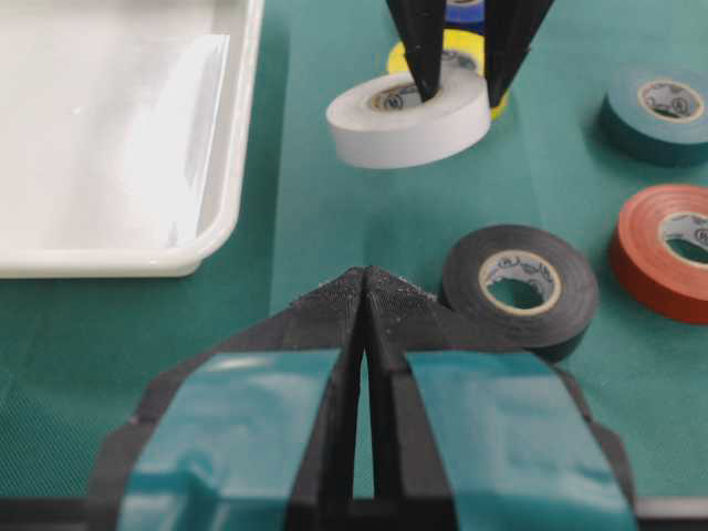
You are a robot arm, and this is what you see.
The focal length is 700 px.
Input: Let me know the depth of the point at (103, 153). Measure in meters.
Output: 0.395 m
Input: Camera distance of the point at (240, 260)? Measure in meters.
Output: 0.347 m
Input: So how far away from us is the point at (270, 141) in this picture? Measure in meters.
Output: 0.403 m
